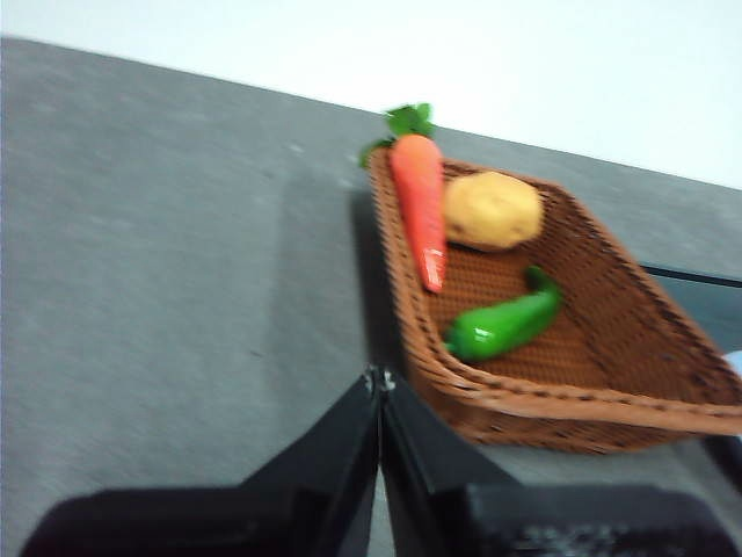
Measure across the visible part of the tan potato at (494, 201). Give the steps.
Physical size ≈ 6.2 cm
Opposite edges: (494, 172), (494, 247)
Size in the image = 247 - 172 = 75 px
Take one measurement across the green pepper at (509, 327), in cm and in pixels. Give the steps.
Physical size ≈ 2.9 cm
Opposite edges: (494, 304), (521, 345)
Size in the image = √((521 - 494)² + (345 - 304)²) = 49 px
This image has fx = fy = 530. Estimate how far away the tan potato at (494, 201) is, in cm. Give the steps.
Distance from the camera = focal length × physical size / size in the image = 530 × 6.2 / 75 = 43.8 cm
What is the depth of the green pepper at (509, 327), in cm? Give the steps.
Distance from the camera = focal length × physical size / size in the image = 530 × 2.9 / 49 = 31.4 cm
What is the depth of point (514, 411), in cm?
23.0
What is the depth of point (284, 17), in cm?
65.2
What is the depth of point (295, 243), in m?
0.401
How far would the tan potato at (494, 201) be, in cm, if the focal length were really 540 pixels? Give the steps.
Distance from the camera = focal length × physical size / size in the image = 540 × 6.2 / 75 = 44.6 cm
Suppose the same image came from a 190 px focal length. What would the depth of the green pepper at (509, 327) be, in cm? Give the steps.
Distance from the camera = focal length × physical size / size in the image = 190 × 2.9 / 49 = 11.2 cm
